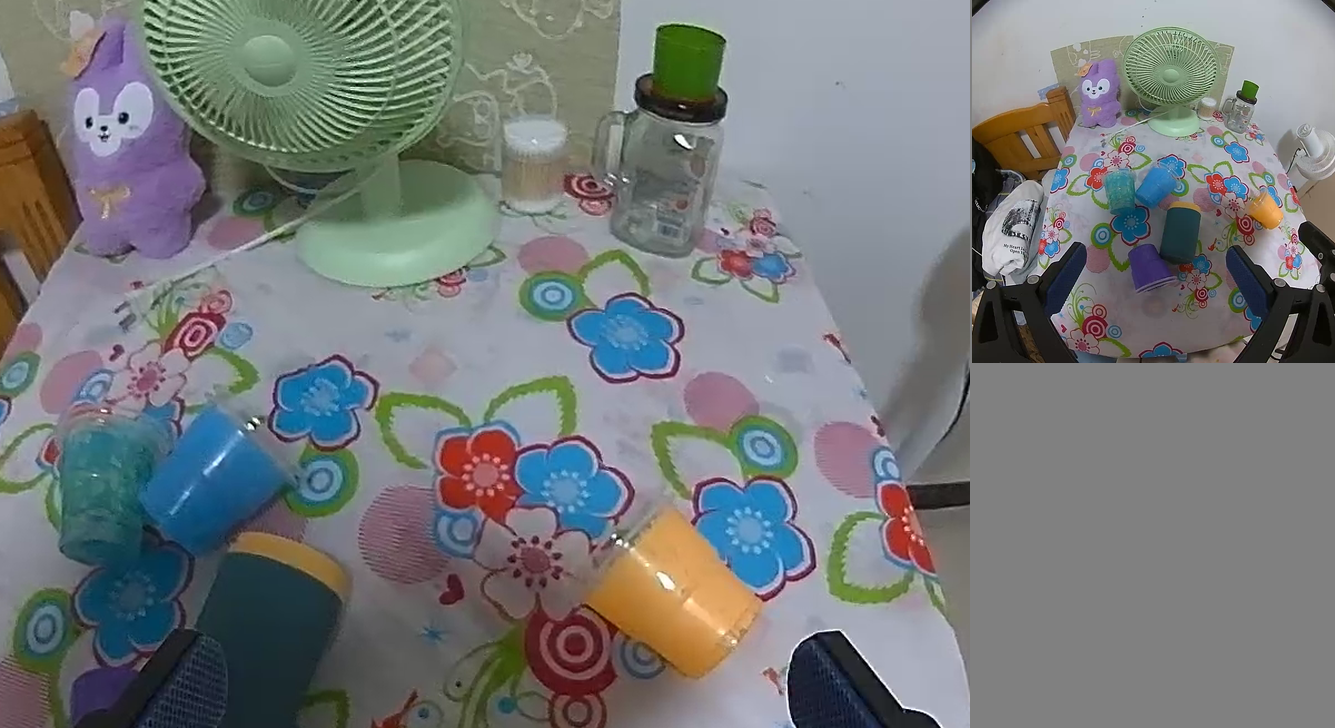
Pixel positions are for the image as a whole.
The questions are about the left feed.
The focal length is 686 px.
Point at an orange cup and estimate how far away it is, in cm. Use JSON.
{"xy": [673, 595], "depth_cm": 30.5}
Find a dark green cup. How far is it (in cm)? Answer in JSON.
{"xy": [272, 629], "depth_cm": 30.0}
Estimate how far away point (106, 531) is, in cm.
33.8
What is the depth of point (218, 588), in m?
0.313
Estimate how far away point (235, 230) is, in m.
0.580
